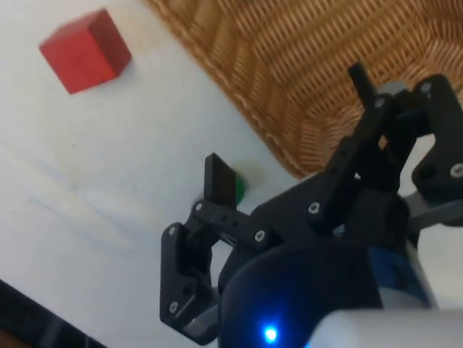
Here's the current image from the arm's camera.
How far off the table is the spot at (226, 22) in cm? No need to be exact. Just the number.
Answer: 2
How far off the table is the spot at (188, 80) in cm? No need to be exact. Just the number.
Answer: 0
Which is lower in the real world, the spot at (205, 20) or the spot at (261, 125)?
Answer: spot at (205, 20)
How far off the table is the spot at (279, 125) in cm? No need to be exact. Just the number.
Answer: 5
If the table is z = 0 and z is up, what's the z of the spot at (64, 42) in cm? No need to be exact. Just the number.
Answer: 5
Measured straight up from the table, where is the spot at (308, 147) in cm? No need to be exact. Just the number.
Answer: 4
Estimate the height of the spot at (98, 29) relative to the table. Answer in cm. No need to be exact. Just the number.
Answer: 3
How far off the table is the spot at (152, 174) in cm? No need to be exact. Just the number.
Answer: 0
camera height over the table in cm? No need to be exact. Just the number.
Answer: 39
